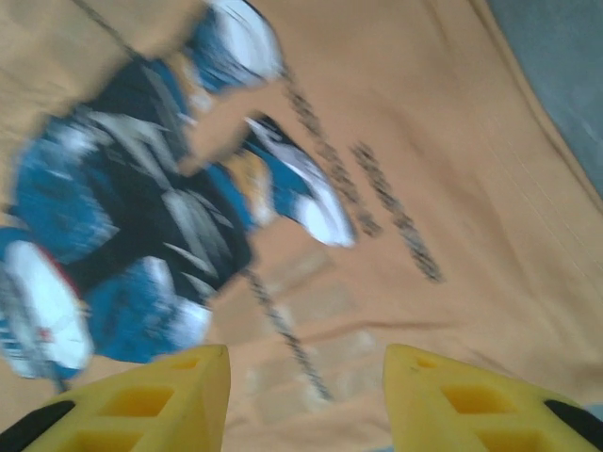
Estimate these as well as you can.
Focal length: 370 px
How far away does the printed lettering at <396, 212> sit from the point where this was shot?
approximately 0.180 metres
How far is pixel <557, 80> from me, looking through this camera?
approximately 0.144 metres
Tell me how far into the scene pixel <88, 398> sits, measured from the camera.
approximately 0.064 metres
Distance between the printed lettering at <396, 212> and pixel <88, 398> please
approximately 0.147 metres
